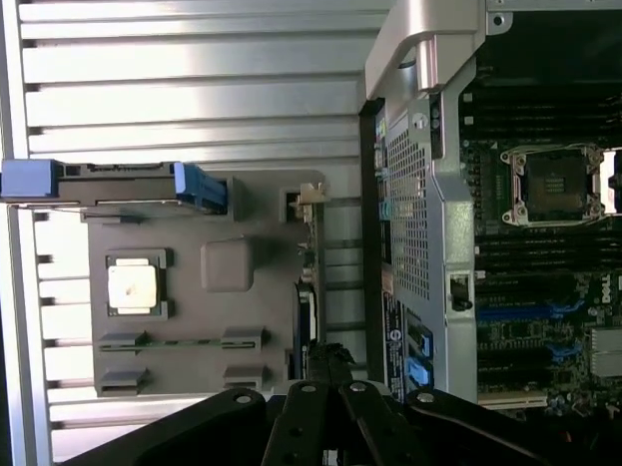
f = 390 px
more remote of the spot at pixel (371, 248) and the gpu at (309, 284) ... spot at pixel (371, 248)
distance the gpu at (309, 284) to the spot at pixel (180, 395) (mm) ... 181
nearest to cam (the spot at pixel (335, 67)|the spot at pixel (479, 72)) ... spot at pixel (479, 72)
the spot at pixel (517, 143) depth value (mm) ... 361
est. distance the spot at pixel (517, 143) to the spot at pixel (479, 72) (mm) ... 81
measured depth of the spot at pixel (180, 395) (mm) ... 373
